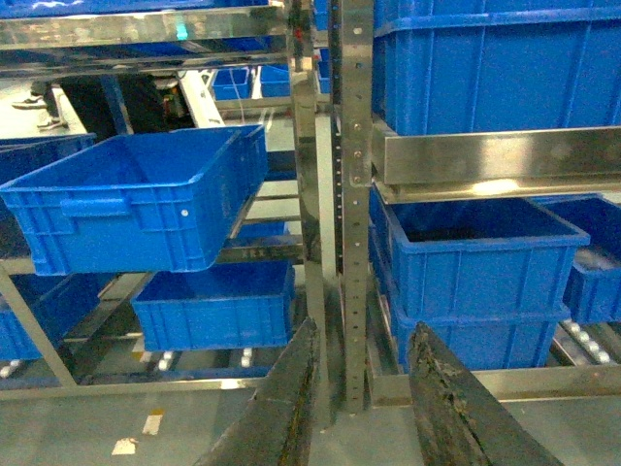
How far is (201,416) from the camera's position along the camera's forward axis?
1.203 m

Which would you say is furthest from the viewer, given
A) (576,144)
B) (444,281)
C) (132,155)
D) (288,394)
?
(132,155)

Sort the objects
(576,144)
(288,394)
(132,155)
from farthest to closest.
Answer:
(132,155)
(576,144)
(288,394)

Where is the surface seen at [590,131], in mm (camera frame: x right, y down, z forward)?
(378, -154, 540)

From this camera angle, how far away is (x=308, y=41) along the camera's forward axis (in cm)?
59.9

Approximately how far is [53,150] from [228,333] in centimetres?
77.5

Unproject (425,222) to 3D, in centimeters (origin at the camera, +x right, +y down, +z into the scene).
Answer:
(33.3, -5.8, 121.9)

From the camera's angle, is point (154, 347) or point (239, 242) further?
point (154, 347)

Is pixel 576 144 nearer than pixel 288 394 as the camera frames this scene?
No

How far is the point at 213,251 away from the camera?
709mm

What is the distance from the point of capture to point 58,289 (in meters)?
1.138

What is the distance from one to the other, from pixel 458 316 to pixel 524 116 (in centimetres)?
42.6

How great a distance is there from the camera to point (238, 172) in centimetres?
92.6

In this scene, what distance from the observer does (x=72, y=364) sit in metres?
0.993

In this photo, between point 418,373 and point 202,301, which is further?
point 202,301

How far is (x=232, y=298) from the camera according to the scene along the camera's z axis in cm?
101.6

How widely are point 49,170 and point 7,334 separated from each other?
60.3 cm

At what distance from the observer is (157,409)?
48.60 inches

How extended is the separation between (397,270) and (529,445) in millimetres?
785

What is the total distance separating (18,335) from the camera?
1.045m

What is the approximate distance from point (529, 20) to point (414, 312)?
533 mm

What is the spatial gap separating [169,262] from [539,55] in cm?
63.4

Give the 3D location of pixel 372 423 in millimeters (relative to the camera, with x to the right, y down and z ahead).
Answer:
(157, 544, 1155)
